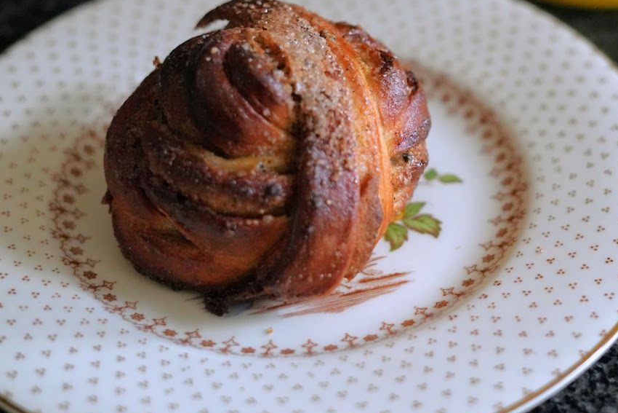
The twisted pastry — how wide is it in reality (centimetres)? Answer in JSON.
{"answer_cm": 8.0}

